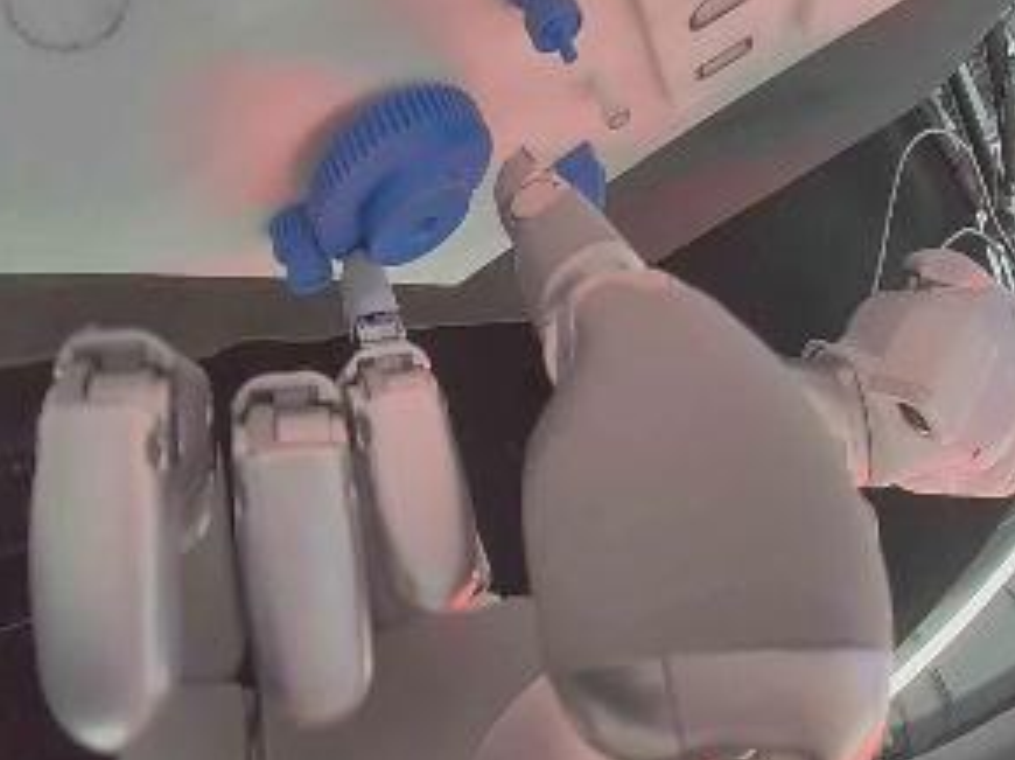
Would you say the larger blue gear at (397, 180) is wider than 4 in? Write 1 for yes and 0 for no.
0
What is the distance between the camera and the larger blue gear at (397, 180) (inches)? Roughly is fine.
Approximately 5 in
